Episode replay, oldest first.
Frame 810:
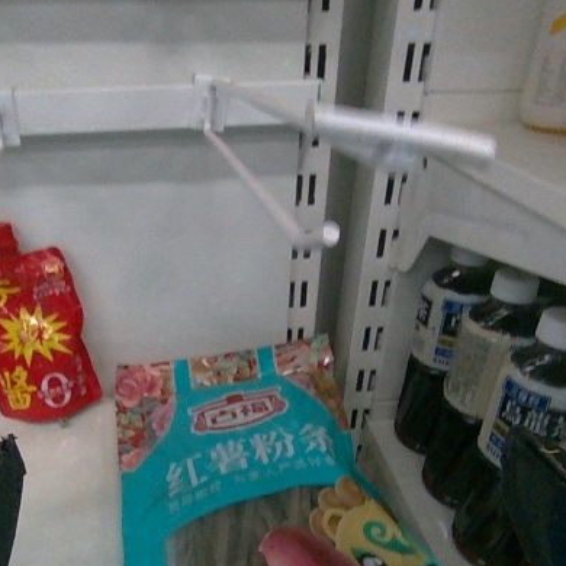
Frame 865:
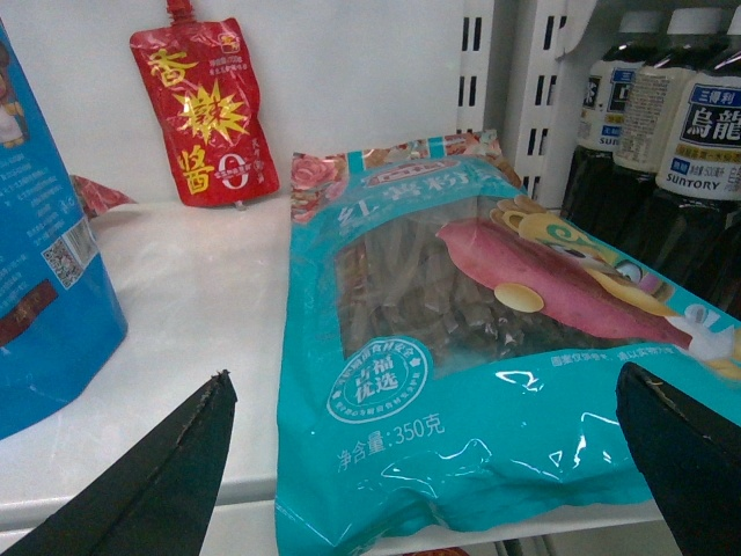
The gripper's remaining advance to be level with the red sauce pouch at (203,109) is 351 mm.
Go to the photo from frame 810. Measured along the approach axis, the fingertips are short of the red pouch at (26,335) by 350 mm.
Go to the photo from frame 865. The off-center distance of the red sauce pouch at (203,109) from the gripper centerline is 159 mm left.
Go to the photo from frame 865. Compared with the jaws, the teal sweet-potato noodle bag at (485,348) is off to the right.
